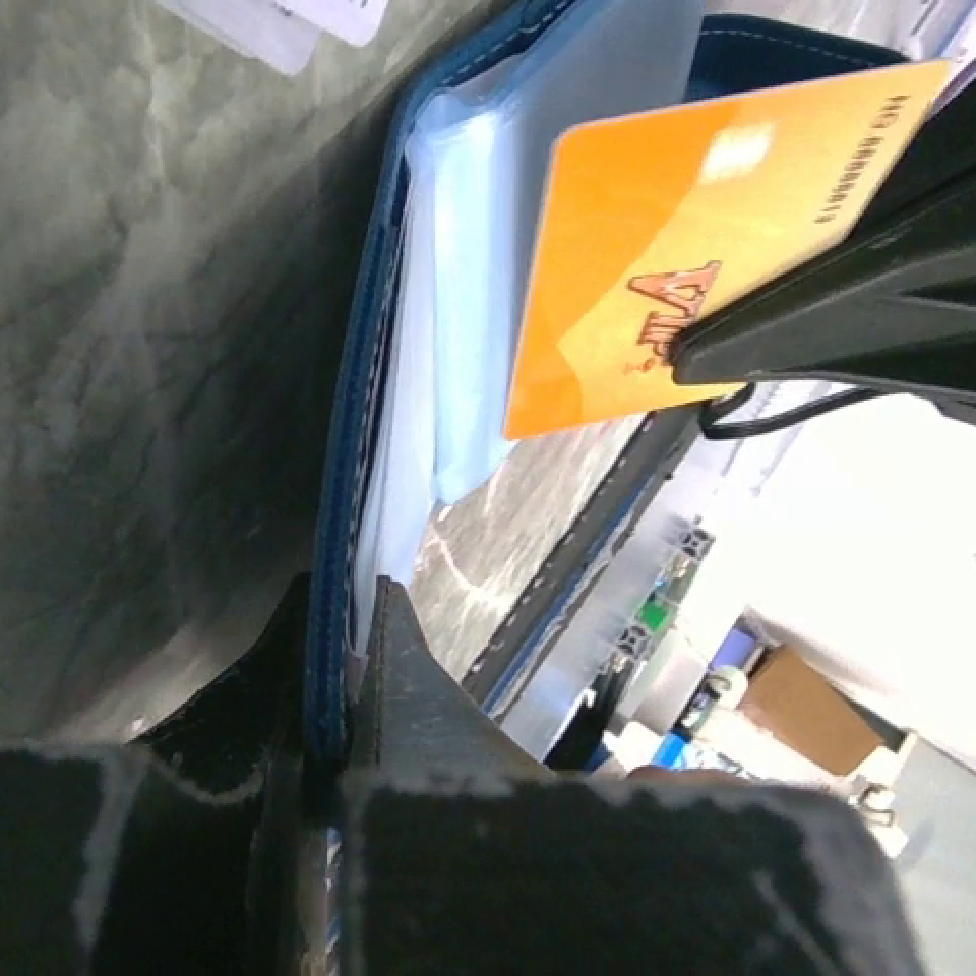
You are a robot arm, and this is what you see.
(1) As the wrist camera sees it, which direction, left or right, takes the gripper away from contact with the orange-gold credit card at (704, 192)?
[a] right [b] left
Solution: b
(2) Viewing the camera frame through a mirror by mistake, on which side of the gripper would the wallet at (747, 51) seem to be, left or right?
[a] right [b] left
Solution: b
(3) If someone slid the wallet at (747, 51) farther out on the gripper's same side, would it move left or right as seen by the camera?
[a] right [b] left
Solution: a
